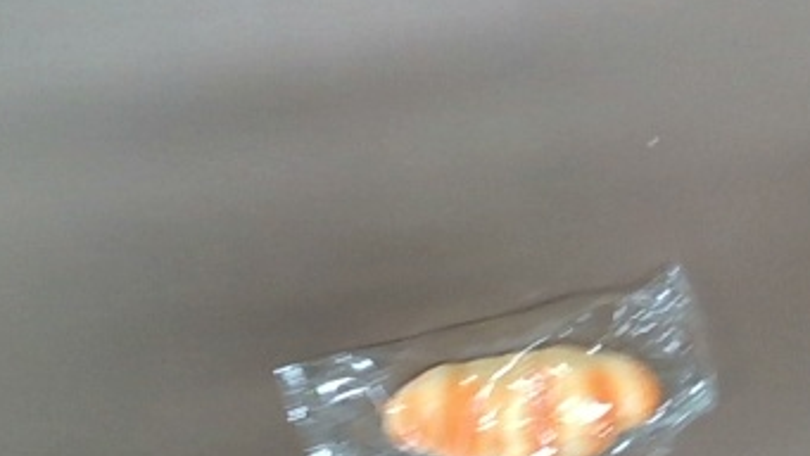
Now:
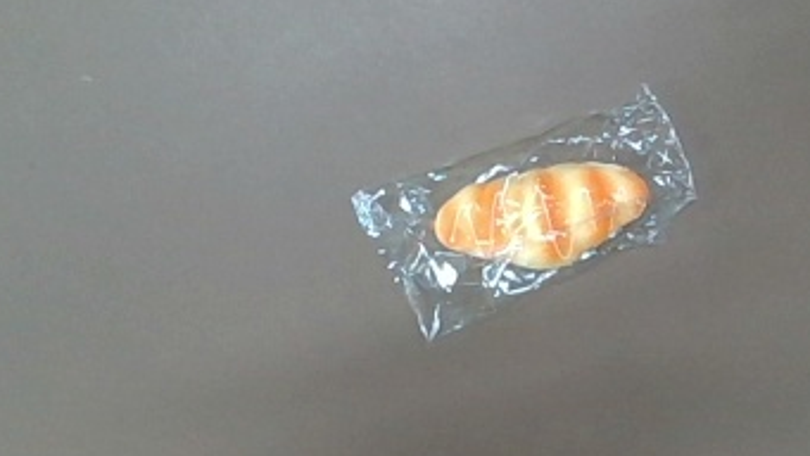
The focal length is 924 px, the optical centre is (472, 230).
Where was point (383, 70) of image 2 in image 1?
[339, 216]
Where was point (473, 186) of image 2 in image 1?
[445, 374]
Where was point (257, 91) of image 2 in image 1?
[164, 230]
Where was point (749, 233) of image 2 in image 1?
[762, 436]
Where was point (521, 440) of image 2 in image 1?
out of view
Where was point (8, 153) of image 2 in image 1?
out of view
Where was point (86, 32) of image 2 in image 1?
out of view
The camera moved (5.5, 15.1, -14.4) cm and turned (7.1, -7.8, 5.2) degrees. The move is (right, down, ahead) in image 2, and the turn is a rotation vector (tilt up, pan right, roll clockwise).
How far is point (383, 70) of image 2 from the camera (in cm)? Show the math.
Same point in image 1: (339, 216)
Lens distortion: small
Corrected for the turn = (339, 216) rotated by (-7.1, 7.8, -5.2) degrees = (470, 337)
Parallax in y = 337 - 70 = 267 px
Pixels from centre = 337 - 230 = 107 px
Depth = (focal length * move down - pixels from centre * move ahead) / parallax = (924 * 15.1 - 107 * (-14.4)) / 267 = (13952.4 - (-1540.8)) / 267 = 15493.2 / 267 = 58.0 cm
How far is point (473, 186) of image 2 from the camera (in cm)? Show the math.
Same point in image 1: (445, 374)
Lens distortion: small
Corrected for the turn = (445, 374) rotated by (-7.1, 7.8, -5.2) degrees = (591, 492)
Parallax in y = 492 - 186 = 306 px
Pixels from centre = 492 - 230 = 262 px
Depth = (focal length * move down - pixels from centre * move ahead) / parallax = (924 * 15.1 - 262 * (-14.4)) / 306 = (13952.4 - (-3772.8)) / 306 = 17725.2 / 306 = 57.9 cm
